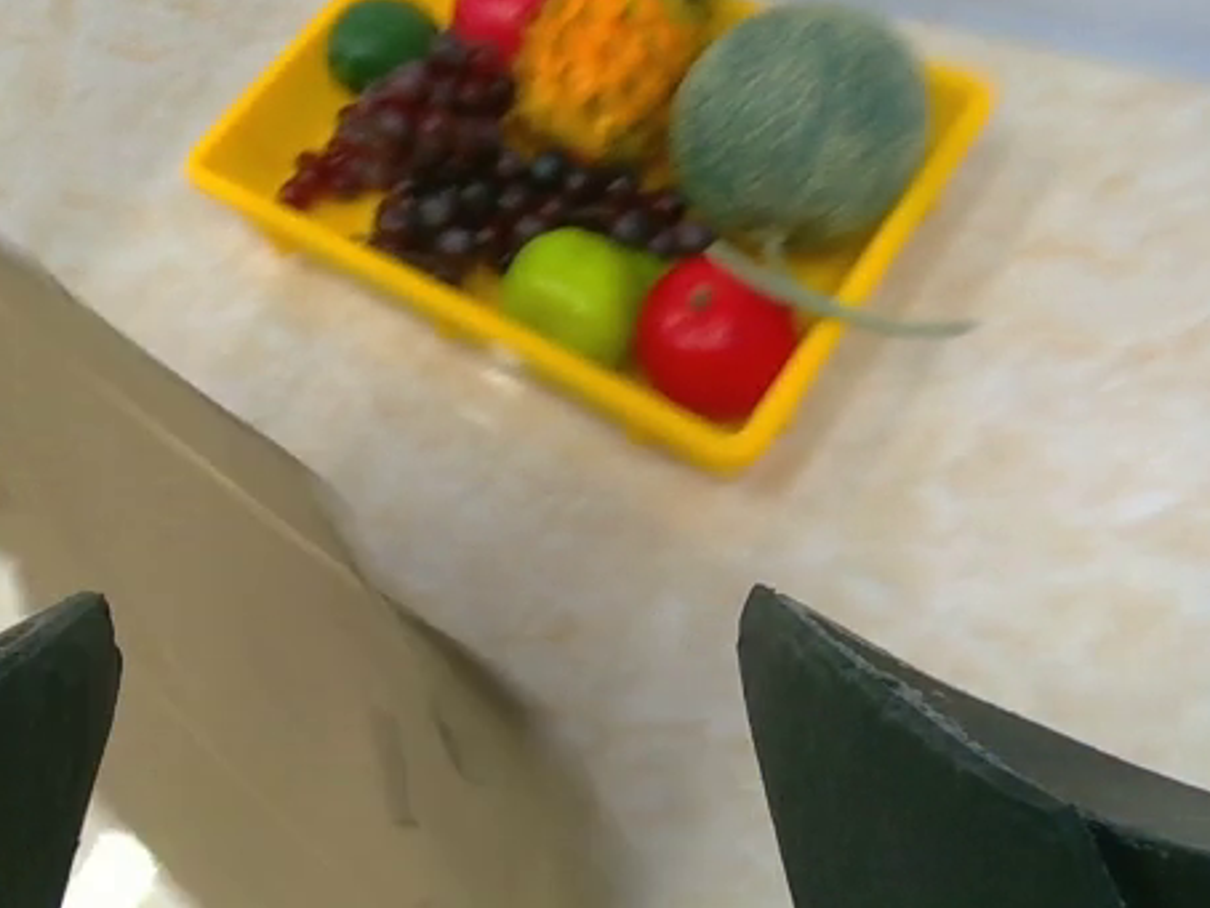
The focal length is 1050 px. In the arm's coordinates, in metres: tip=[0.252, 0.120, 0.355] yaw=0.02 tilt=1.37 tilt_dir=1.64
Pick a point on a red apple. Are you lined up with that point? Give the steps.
Red apple: pixel (712, 344)
Where the gripper would land if lowered vertically: (607, 891)
Error right in the image: about 0.067 m
Error up in the image: about 0.224 m
Image right, in the arm's axes = (cos(yaw), sin(yaw)) = (cos(0.02), sin(0.02)) = (1.000, 0.020)
Image up, in the arm's axes = (-sin(yaw), cos(yaw)) = (-0.020, 1.000)
Move = error right * image right + error up * image up = 0.067 * (1.000, 0.020) + 0.224 * (-0.020, 1.000) = (0.063, 0.225) m
Target = tip + move = (0.252, 0.120) + (0.063, 0.225) = (0.315, 0.345) m
Distance to move = sqrt(0.063^2 + 0.225^2) = 0.234 m
Lined up (within 0.02 m)? 0.234 >= 0.02, so no
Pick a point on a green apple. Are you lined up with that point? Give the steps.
Green apple: pixel (577, 286)
Where the gripper would land if lowered vertically: (607, 891)
Error right in the image: about 0.008 m, ignoring height (the point only appears left of the landing spot because of the viewpoint)
Error up in the image: about 0.266 m
Image right, in the arm's axes = (cos(yaw), sin(yaw)) = (cos(0.02), sin(0.02)) = (1.000, 0.020)
Image up, in the arm's axes = (-sin(yaw), cos(yaw)) = (-0.020, 1.000)
Move = error right * image right + error up * image up = 0.008 * (1.000, 0.020) + 0.266 * (-0.020, 1.000) = (0.003, 0.266) m
Target = tip + move = (0.252, 0.120) + (0.003, 0.266) = (0.255, 0.386) m
Distance to move = sqrt(0.003^2 + 0.266^2) = 0.266 m
Lined up (within 0.02 m)? 0.266 >= 0.02, so no
